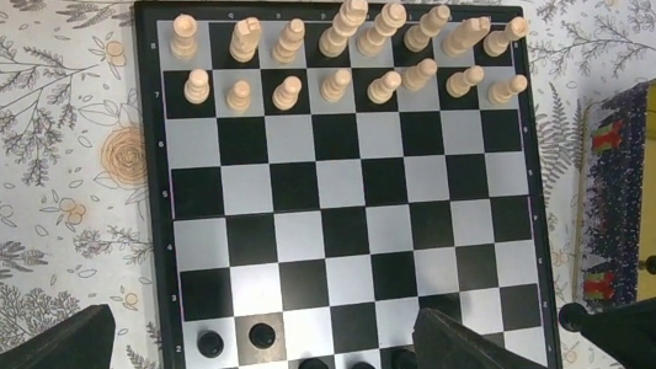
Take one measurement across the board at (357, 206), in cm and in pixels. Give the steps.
True span ≈ 27.6 cm
Endpoints: (153, 225), (540, 190)
Span in pixels = sqrt((540 - 153)^2 + (225 - 190)^2) = 389 px
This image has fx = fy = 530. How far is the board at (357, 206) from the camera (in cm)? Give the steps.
Depth = focal length * true span / span in pixels = 530 * 27.6 / 389 = 37.6 cm
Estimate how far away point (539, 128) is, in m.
0.41
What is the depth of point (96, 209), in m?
0.34
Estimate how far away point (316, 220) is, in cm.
34.9
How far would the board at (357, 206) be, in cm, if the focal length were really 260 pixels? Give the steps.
Depth = focal length * true span / span in pixels = 260 * 27.6 / 389 = 18.4 cm
